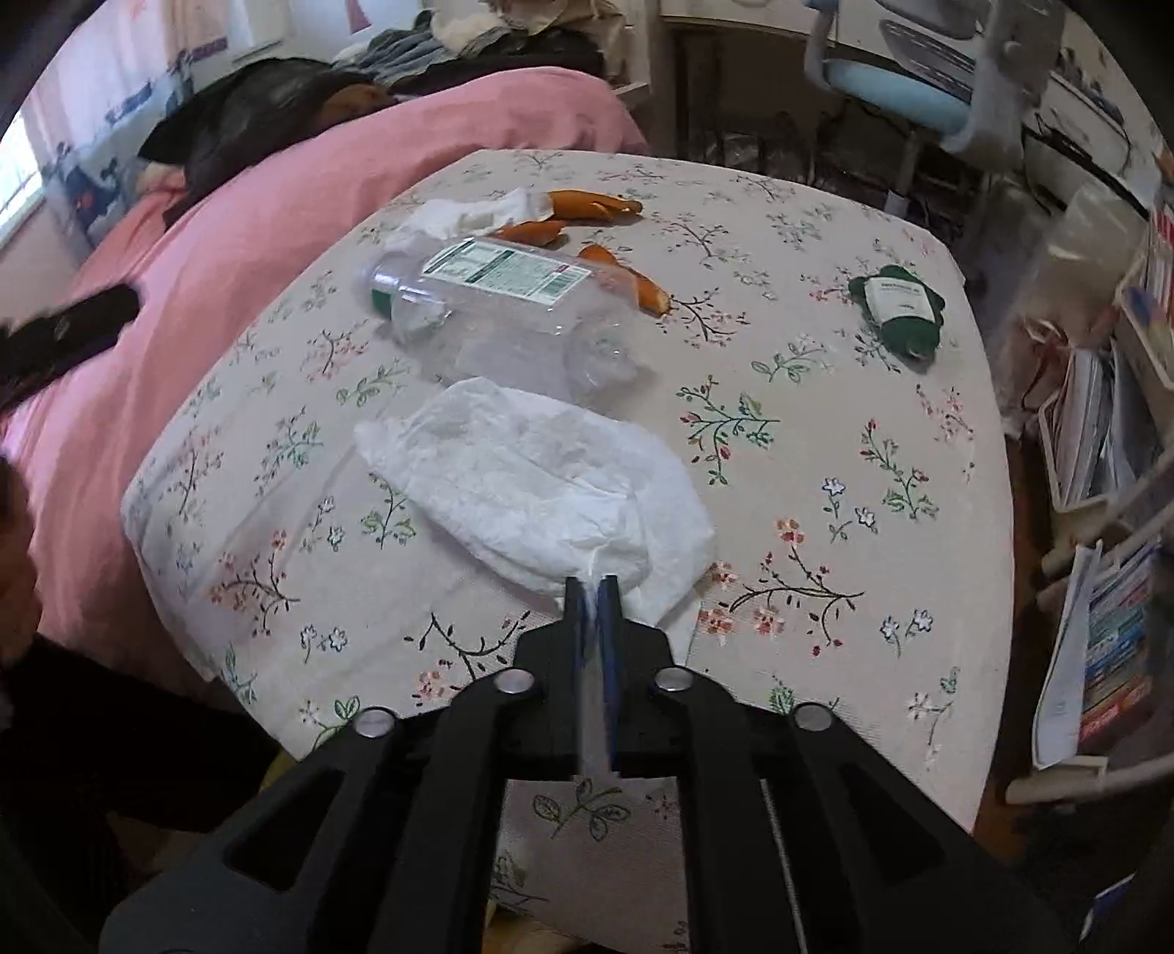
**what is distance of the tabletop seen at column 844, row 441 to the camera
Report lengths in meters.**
0.172 meters.

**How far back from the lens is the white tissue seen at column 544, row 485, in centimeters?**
15.0 centimeters.

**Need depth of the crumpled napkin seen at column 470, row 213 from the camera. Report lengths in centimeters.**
25.6 centimeters.

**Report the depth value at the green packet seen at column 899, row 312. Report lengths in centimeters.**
18.5 centimeters.

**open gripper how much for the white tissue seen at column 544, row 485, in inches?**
2.5 inches.

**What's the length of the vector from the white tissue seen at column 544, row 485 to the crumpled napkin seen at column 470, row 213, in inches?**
8.5 inches.

